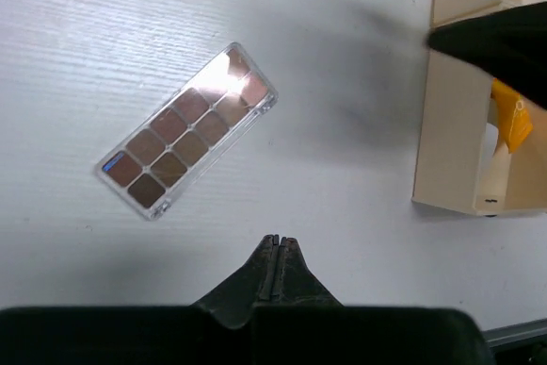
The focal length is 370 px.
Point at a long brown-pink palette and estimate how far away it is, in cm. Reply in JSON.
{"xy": [189, 142], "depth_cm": 25.8}
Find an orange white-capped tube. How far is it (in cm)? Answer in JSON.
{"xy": [510, 124], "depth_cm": 37.1}
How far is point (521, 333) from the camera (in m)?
0.490
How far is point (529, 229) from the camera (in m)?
0.466
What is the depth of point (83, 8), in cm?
22.2
